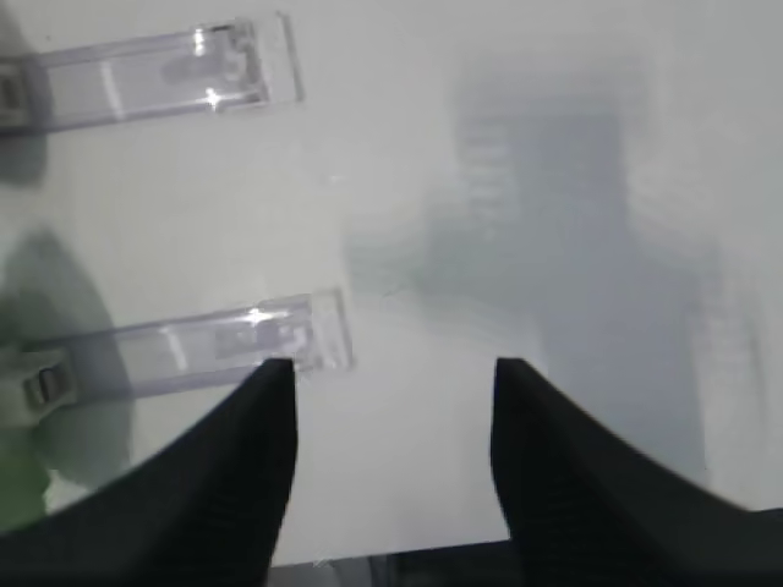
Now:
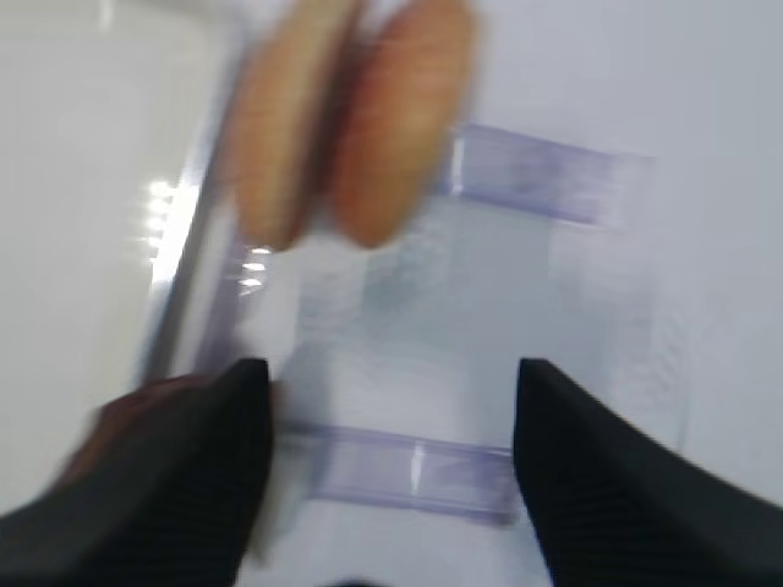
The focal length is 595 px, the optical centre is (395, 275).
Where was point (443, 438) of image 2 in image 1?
[147, 33]
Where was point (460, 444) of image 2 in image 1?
[169, 34]
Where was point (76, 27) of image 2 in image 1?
out of view
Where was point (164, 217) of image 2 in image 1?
out of view
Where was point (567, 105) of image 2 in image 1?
out of view
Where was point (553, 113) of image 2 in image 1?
out of view
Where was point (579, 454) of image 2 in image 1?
on the gripper
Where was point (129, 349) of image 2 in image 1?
out of view
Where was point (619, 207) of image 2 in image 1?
out of view
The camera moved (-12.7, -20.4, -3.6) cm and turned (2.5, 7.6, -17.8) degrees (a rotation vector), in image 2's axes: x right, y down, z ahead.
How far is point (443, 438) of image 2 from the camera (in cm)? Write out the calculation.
Same point in image 1: (147, 33)
Lens distortion: small
Corrected for the turn = (147, 33) rotated by (-2.5, -7.6, 17.8) degrees = (144, -29)
Shift in y = -29 − 438 = -467 px
Pixels from centre = -29 − 275 = -304 px
Depth = (focal length × move down − pixels from centre × move ahead) ÷ shift = (595 × (-20.4) − (-304) × (-3.6)) ÷ (-467) = (-12138 − 1094.4) ÷ (-467) = -13232.4 ÷ (-467) = 28.3 cm
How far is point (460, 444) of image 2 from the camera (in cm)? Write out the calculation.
Same point in image 1: (169, 34)
Lens distortion: small
Corrected for the turn = (169, 34) rotated by (-2.5, -7.6, 17.8) degrees = (166, -20)
Shift in y = -20 − 444 = -464 px
Pixels from centre = -20 − 275 = -295 px
Depth = (focal length × move down − pixels from centre × move ahead) ÷ shift = (595 × (-20.4) − (-295) × (-3.6)) ÷ (-464) = (-12138 − 1062) ÷ (-464) = -13200 ÷ (-464) = 28.4 cm
